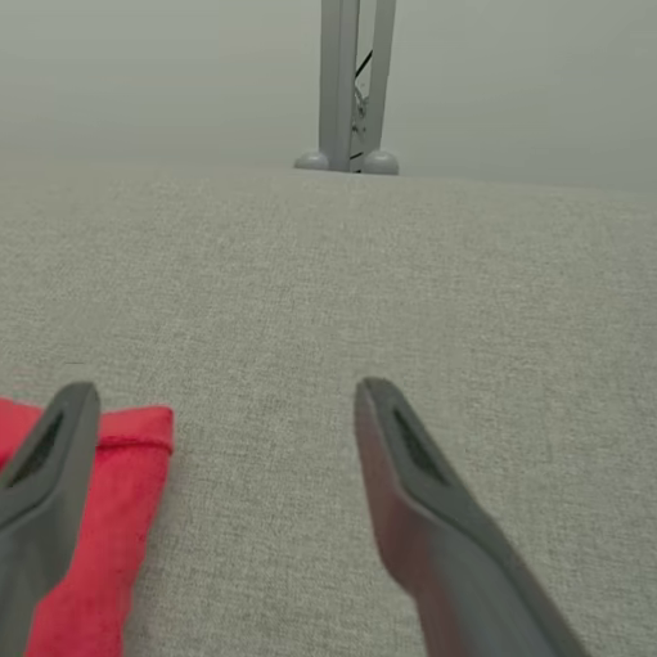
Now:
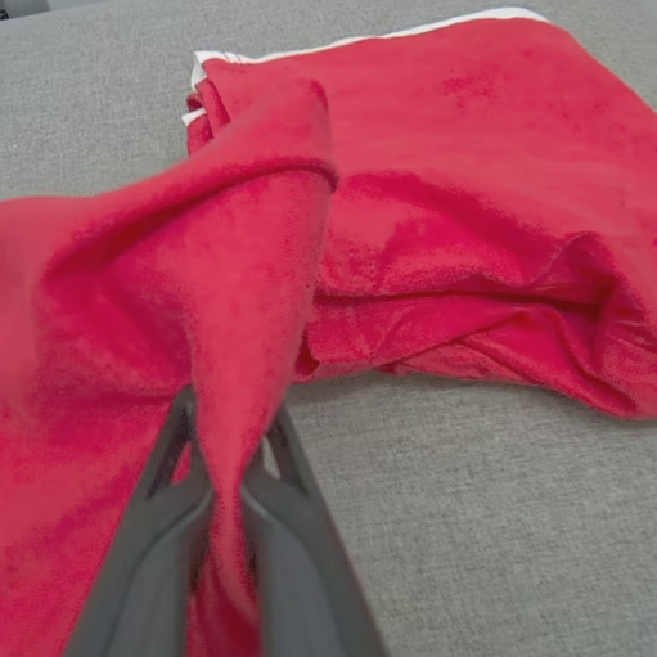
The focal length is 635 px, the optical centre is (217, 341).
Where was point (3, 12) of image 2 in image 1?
[360, 171]
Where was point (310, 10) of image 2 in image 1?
out of view
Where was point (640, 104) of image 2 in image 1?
out of view
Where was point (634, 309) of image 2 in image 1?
out of view
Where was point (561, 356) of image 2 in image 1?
out of view
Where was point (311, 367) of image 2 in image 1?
out of view
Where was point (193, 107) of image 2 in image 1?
out of view
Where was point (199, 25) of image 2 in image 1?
out of view
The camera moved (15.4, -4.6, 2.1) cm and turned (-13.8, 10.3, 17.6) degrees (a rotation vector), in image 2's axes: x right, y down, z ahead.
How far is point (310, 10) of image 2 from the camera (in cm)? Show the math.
Same point in image 1: out of view, so can't triangulate
Depth by eye ≈ 33.1 cm
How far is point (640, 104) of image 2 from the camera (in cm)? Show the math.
Same point in image 1: out of view, so can't triangulate
Depth by eye ≈ 23.1 cm
